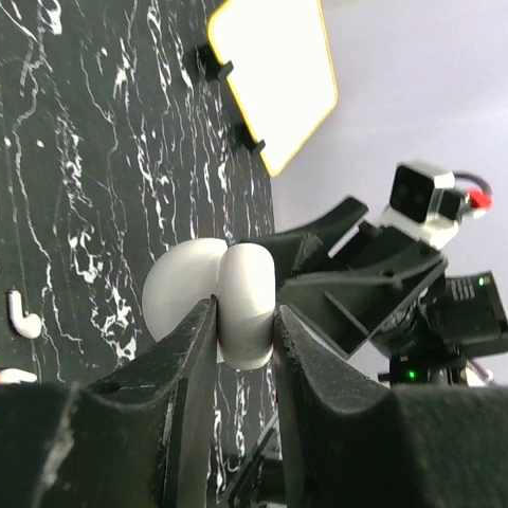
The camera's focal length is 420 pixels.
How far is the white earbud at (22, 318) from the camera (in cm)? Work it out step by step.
Physical size ≈ 3.0 cm
Edge pixels: (8, 300), (37, 337)
Size in pixels = √((37 − 8)² + (337 − 300)²) = 47 px
Distance = focal length × physical size ÷ size in pixels = 420 × 3.0 ÷ 47 = 26.8 cm
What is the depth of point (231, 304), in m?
0.135
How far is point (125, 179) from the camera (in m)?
0.379
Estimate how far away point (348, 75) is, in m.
0.784
